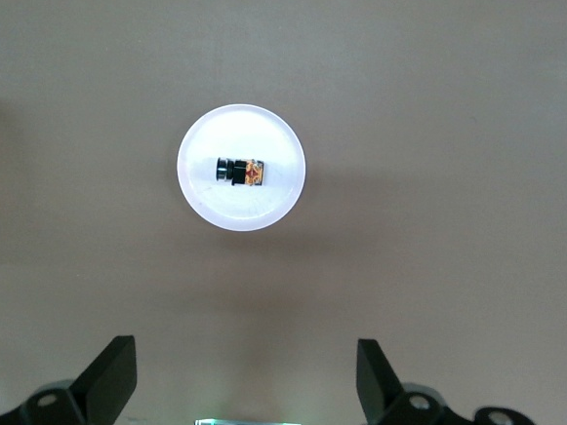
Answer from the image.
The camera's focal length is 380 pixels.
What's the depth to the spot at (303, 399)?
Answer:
About 66.7 cm from the camera.
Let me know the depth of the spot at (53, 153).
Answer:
Estimated at 54.8 cm.
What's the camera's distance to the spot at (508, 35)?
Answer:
Depth: 52.5 cm.
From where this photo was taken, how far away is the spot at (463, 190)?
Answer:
I'd estimate 57.9 cm.
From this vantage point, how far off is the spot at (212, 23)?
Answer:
About 51.0 cm from the camera.
